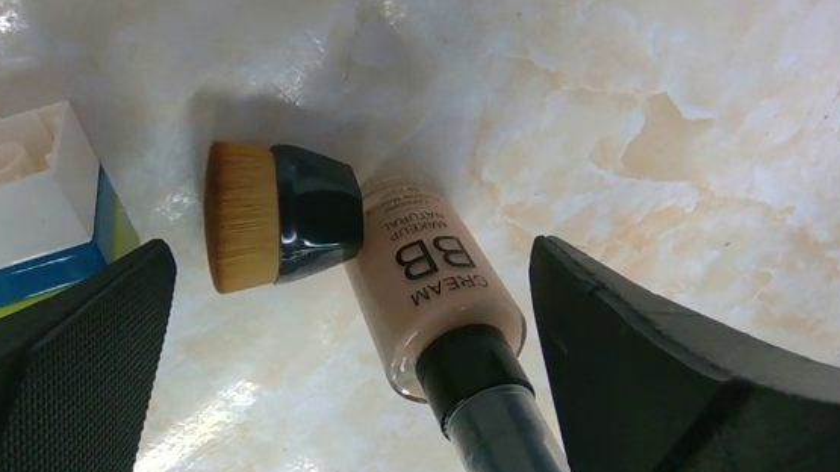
1. How far are you from the small tan bottle at (423, 274)? Measure from the fingertips. In m, please. No need to be exact. Answer in JSON.
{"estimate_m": 0.02}
